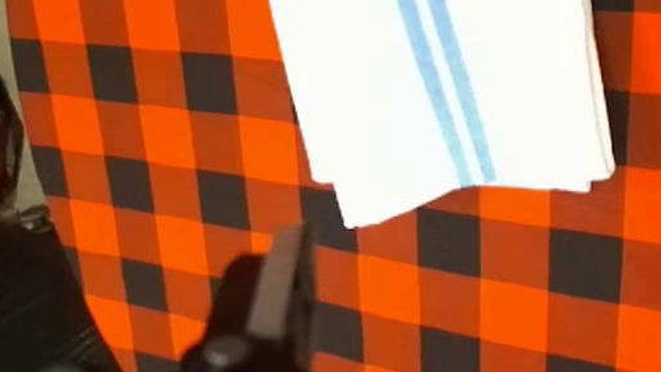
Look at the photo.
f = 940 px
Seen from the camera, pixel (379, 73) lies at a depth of 49 centimetres.
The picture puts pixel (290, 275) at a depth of 14 centimetres.
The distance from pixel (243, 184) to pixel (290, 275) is 49 centimetres.
